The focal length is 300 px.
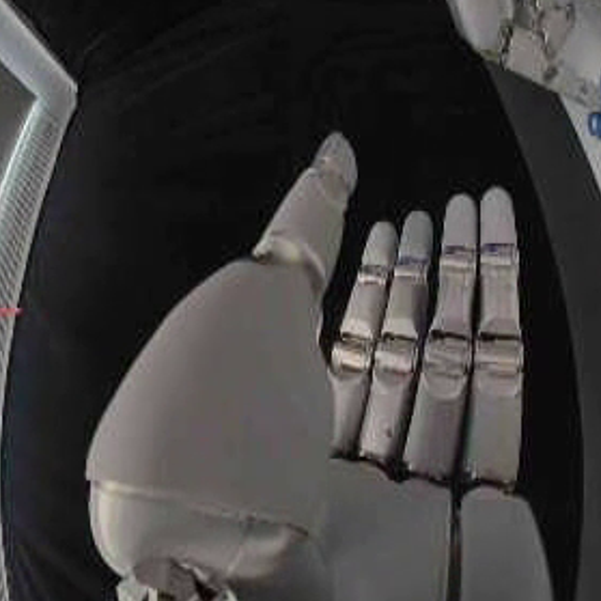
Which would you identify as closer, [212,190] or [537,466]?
[537,466]

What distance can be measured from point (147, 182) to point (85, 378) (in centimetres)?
56.0

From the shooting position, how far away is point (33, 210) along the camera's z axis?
39.61 inches

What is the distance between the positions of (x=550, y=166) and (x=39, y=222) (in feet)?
5.591

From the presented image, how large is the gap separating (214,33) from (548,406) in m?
1.418

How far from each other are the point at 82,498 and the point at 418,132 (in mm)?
1293

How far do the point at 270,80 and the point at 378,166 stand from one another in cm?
43.9

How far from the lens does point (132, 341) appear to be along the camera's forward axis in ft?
2.509

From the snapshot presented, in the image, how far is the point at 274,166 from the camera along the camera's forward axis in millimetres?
761

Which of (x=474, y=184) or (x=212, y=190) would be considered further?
(x=212, y=190)

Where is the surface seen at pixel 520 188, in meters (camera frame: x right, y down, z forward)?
(0.510, -0.203, 0.550)

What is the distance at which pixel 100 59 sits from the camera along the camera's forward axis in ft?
3.708

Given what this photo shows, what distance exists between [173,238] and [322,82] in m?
0.572

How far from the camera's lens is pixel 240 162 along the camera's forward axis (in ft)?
2.600

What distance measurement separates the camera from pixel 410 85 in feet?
2.325

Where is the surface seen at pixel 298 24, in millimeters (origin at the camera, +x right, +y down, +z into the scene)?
(-5, -779, 863)

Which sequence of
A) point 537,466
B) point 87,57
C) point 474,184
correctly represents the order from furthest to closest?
point 87,57
point 474,184
point 537,466

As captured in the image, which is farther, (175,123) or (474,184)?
(175,123)

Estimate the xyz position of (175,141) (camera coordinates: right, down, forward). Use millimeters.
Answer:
(-421, -429, 882)

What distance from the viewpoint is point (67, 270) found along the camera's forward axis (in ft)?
2.963

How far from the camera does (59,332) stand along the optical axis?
855mm

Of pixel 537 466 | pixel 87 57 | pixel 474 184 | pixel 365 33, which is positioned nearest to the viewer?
pixel 537 466

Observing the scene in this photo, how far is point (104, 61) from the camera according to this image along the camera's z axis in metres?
1.147
